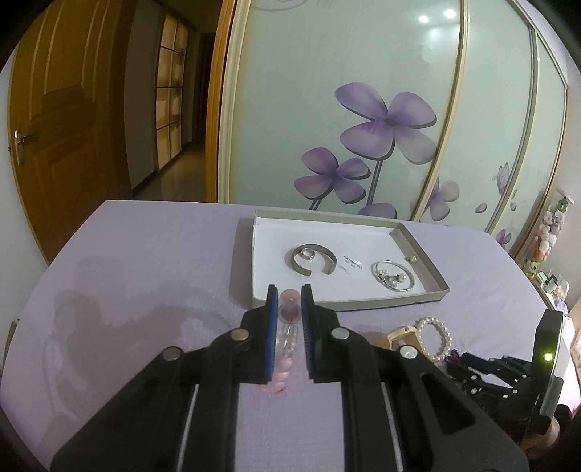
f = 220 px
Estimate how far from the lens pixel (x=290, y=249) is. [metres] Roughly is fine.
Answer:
0.34 m.
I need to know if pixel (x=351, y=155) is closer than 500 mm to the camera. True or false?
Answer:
False.
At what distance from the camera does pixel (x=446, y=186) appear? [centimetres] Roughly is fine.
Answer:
85 cm.
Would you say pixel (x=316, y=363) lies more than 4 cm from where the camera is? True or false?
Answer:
True.
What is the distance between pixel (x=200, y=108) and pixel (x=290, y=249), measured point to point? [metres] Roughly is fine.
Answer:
3.64 m.
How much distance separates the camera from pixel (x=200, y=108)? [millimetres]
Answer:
2955 mm.
